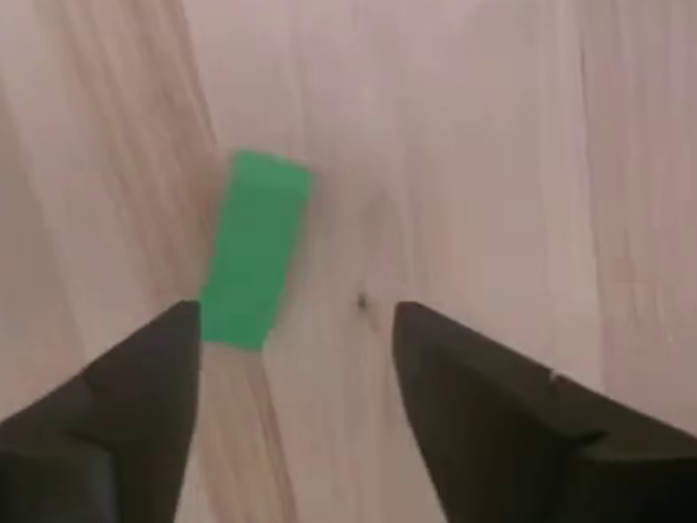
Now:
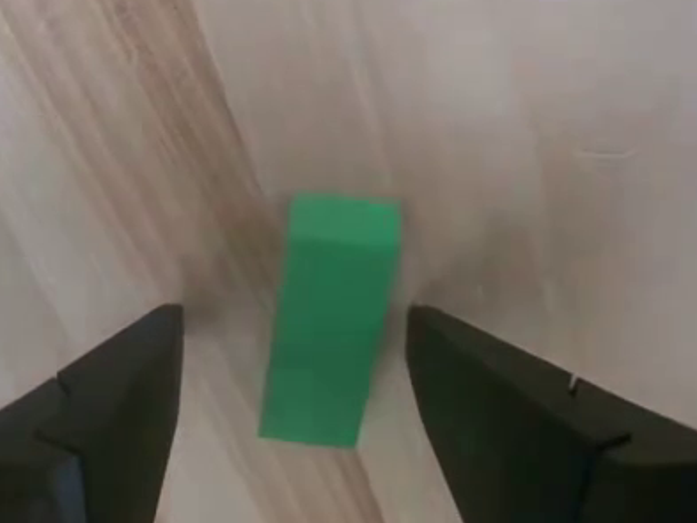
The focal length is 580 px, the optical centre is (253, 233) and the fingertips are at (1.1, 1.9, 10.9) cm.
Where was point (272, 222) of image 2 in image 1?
[219, 166]
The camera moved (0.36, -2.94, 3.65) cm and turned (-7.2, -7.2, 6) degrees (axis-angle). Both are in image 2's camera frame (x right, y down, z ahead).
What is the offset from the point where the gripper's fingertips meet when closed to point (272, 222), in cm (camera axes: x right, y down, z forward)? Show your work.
Same point in image 1: (219, 166)
Lens distortion: small
With the camera's turn undone = (219, 166) rotated by (7.2, 7.2, -6) degrees = (281, 91)
Shift in y = 91 − 222 = -131 px
Pixels from centre = 91 − 233 = -142 px
Depth = (focal length × move down − pixels from centre × move ahead) / shift = (580 × (-2.94) − (-142) × 3.65) / (-131) = (-1705.2 − (-518.3)) / (-131) = -1186.9 / (-131) = 9.1 cm
Right of the camera = (x − centre x) × depth / focal length = (272 − 253) × 9.1 / 580 = 0.3 cm
Down from the camera = (y − centre y) × depth / focal length = (222 − 233) × 9.1 / 580 = -0.2 cm
From the fingertips = (right, down, depth) − fingertips = (0.3, -0.2, 9.1) − (1.1, 1.9, 10.9) = (-0.8, -2.1, -1.8) cm
Would closing now pinch that exact spot? no
